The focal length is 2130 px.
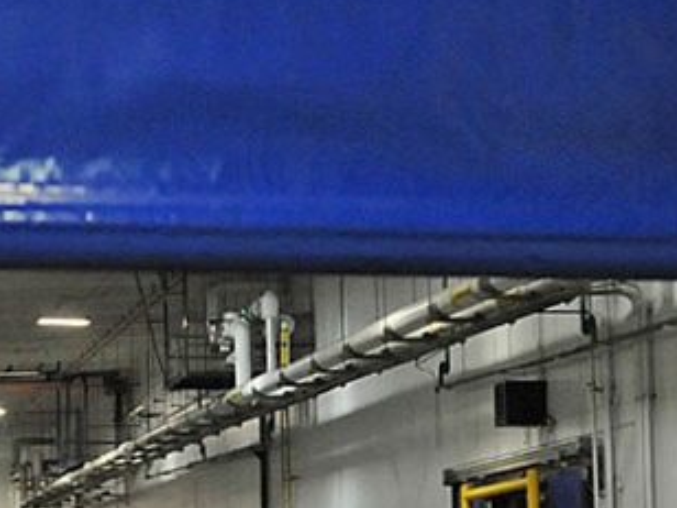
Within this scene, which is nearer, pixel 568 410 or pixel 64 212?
pixel 64 212

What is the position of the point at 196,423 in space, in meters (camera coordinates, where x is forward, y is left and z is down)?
(30.13, 2.01, 2.40)

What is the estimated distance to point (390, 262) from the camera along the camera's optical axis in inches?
211

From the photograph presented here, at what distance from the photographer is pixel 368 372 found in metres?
23.7

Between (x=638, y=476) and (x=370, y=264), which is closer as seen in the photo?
(x=370, y=264)

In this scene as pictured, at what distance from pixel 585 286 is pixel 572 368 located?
8.49 feet

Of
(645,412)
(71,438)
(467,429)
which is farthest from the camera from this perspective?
(71,438)

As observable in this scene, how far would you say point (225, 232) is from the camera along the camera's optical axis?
5246 mm

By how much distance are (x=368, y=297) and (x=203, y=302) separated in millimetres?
6111

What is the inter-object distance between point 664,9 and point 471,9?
528mm

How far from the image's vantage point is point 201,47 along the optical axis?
528cm

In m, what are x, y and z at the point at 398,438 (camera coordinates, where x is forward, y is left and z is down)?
(27.22, -0.78, 2.37)

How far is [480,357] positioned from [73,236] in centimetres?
1933

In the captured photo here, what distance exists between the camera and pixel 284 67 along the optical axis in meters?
5.32

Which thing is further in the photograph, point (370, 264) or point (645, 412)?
point (645, 412)

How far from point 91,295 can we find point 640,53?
2521 cm

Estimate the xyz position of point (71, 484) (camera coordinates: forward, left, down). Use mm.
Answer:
(39967, 5041, 4350)

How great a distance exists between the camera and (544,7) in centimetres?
549

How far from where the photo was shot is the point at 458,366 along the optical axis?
2505 cm

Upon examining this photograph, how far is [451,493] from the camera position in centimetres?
2523

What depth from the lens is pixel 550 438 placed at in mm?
22457

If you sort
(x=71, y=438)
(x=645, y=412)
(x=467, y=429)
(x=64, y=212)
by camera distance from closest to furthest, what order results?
(x=64, y=212)
(x=645, y=412)
(x=467, y=429)
(x=71, y=438)

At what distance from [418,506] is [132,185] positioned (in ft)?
70.9
